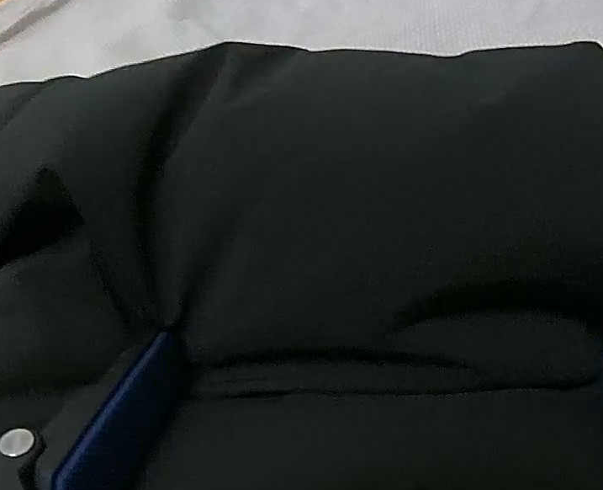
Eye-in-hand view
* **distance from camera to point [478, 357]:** 4.0 inches
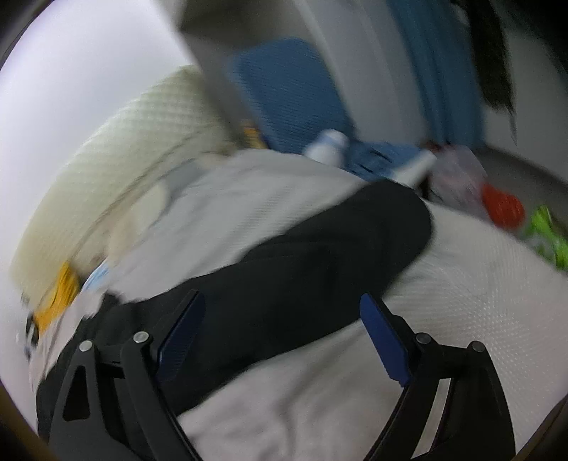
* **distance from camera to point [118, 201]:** 33.0 inches
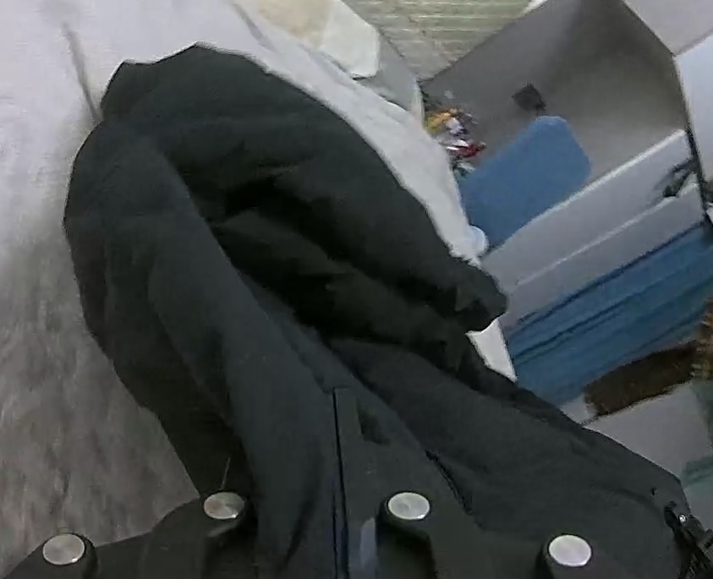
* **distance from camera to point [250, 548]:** 3.1 inches
